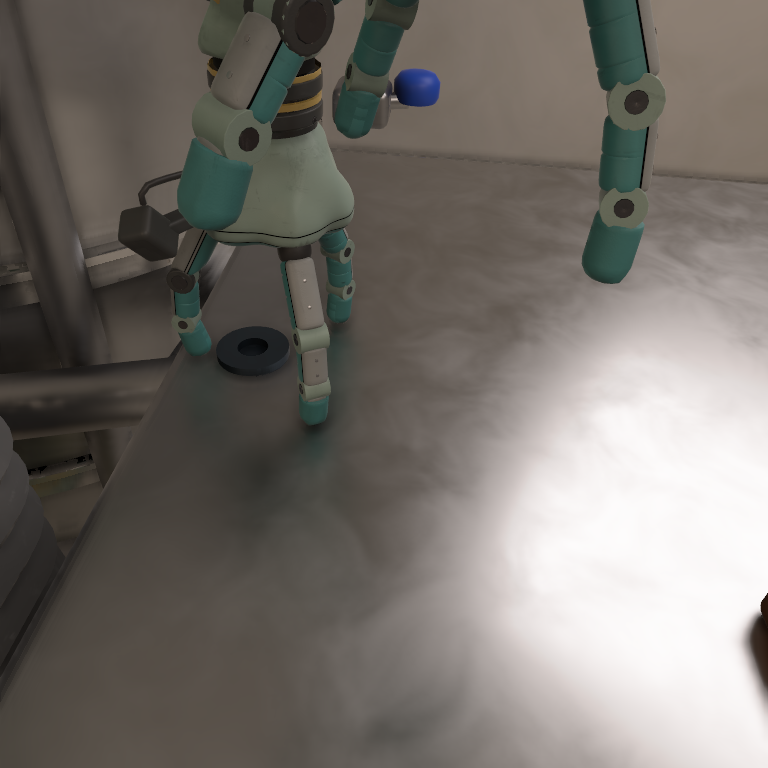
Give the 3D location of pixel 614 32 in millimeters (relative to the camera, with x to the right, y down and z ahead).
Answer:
(70, -107, 201)

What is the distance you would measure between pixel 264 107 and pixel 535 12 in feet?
9.698

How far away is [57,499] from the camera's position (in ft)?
3.587

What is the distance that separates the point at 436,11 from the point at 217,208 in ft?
9.632

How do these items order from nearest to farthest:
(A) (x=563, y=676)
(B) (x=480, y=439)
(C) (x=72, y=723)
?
(C) (x=72, y=723) < (A) (x=563, y=676) < (B) (x=480, y=439)

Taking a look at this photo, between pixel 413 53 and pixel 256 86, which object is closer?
pixel 256 86

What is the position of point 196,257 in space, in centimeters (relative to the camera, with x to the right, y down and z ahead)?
(-11.6, -7.8, 41.0)

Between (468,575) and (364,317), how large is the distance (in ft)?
0.795

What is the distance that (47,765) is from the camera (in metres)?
0.266

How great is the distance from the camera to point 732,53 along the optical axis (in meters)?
2.713

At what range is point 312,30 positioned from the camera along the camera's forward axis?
174 mm

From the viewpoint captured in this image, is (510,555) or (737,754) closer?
(737,754)

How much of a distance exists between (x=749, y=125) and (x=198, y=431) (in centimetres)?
322.0

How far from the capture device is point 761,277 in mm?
602

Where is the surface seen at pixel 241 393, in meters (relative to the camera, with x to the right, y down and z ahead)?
(-0.096, 0.006, 0.446)

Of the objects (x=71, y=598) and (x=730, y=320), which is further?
(x=730, y=320)

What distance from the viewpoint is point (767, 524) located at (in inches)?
14.93

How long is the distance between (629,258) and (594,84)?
299.1 cm

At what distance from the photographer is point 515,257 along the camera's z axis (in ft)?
2.000

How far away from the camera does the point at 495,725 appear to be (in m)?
0.286

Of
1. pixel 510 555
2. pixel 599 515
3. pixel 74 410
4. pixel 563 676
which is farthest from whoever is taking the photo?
pixel 74 410

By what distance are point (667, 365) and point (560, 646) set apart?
258 mm

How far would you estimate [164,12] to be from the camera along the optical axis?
2.619ft
